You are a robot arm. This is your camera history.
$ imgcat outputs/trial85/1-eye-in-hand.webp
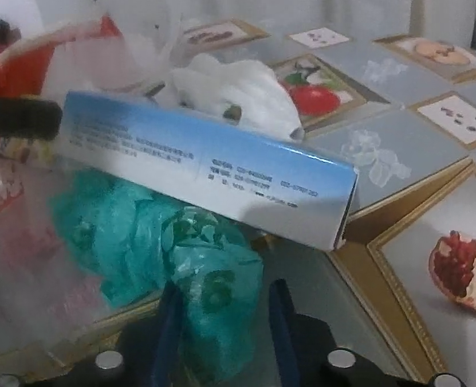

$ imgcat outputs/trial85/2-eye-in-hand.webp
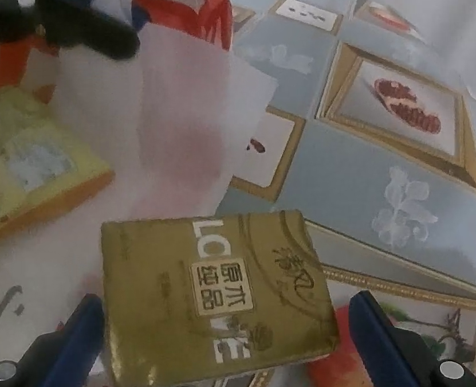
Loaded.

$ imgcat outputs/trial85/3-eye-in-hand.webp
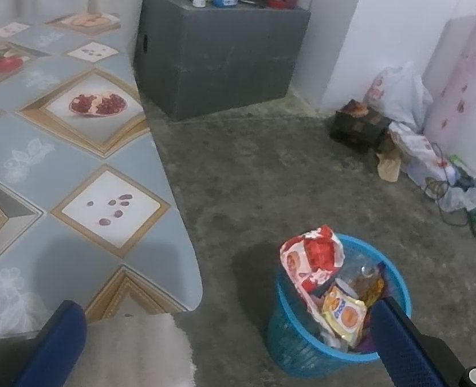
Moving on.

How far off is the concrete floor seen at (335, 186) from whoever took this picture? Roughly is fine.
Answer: Approximately 1099mm.
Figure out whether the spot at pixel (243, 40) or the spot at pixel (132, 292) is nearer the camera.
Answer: Should be the spot at pixel (132, 292).
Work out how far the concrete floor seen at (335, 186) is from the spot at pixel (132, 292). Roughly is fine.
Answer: Best guess: 974mm.
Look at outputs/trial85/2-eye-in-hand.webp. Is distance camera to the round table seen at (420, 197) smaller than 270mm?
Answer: Yes
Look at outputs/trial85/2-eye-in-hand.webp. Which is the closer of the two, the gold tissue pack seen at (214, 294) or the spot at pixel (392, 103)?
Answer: The gold tissue pack seen at (214, 294) is closer to the camera.
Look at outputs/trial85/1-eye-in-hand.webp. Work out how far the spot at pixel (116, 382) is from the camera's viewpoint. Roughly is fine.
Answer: 69mm from the camera.
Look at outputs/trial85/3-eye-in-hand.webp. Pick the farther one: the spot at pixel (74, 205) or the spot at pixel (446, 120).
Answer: I'd go with the spot at pixel (446, 120).
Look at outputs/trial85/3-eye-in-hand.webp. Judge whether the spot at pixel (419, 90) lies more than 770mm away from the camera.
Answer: Yes
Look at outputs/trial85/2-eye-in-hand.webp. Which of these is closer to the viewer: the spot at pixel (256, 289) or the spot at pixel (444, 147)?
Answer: The spot at pixel (256, 289) is nearer.
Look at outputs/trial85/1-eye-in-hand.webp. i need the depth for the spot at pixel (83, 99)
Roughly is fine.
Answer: The camera is 164mm from the spot at pixel (83, 99).
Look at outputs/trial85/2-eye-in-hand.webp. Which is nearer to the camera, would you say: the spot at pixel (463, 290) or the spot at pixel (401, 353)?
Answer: The closer one is the spot at pixel (401, 353).
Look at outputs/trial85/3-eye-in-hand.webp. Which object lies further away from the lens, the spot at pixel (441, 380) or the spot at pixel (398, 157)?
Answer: Farther: the spot at pixel (398, 157)
